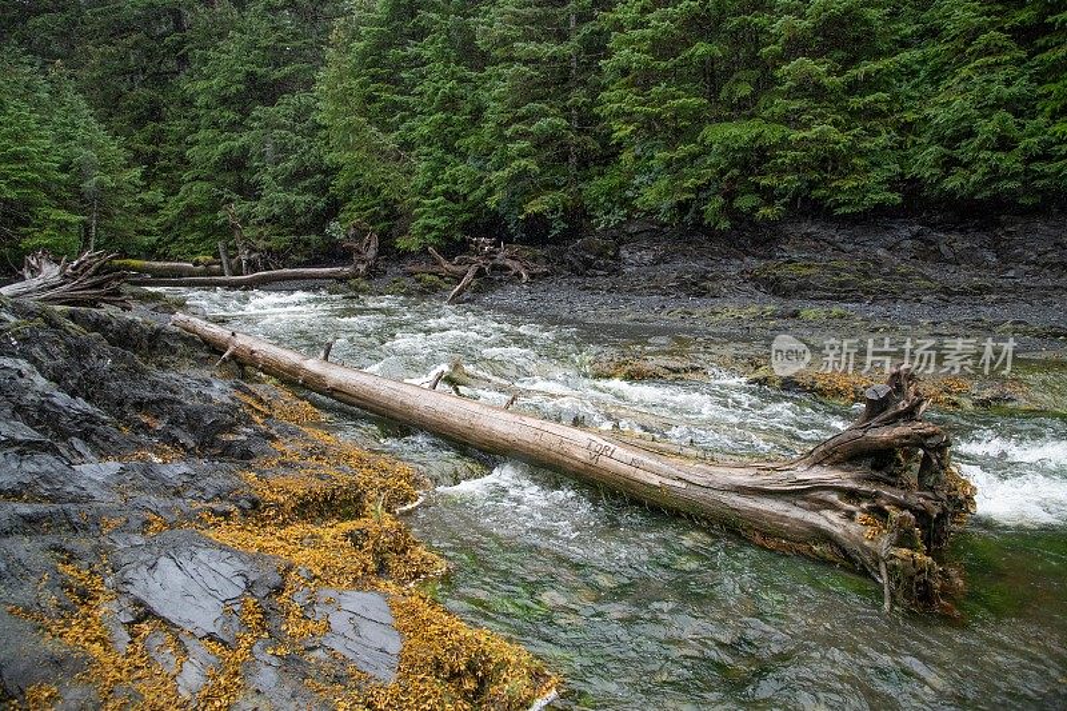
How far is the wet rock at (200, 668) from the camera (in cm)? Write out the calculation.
Edge pixels: (190, 634), (185, 696)
Actual span ~ 27.3 cm
Span in the image = sqrt((190 - 185)**2 + (696 - 634)**2) = 62 px
Focal length ~ 600 px
Distance from the camera = focal length * actual span / span in the image = 600 * 27.3 / 62 = 264.2 cm
